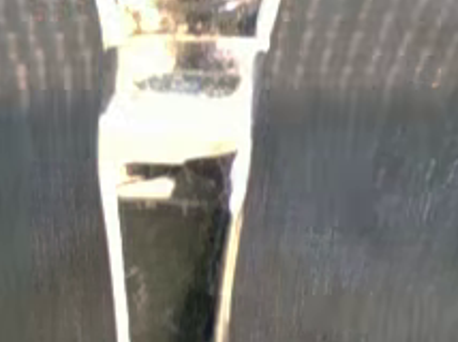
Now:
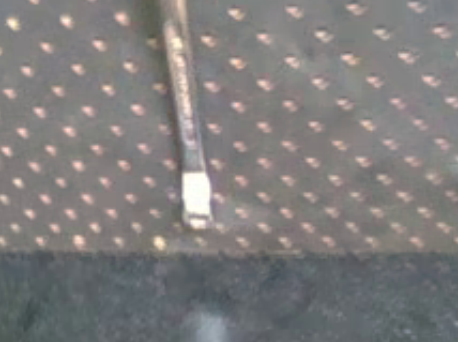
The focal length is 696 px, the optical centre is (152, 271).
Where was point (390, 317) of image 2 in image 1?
[362, 158]
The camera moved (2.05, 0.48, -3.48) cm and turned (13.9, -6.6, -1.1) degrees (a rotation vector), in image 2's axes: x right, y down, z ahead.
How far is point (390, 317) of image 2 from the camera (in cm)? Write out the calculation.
Same point in image 1: (362, 158)
Lens distortion: small
With the camera's turn undone = (362, 158) rotated by (-13.9, 6.6, 1.1) degrees = (452, 332)
Parallax in x = 452 - 390 = 62 px
Pixels from centre = 452 - 152 = 300 px
Depth = (focal length · move right - pixels from centre · move ahead) / parallax = (696 · 2.05 - 300 · (-3.48)) / 62 = (1426.8 - (-1044)) / 62 = 2470.8 / 62 = 39.9 cm
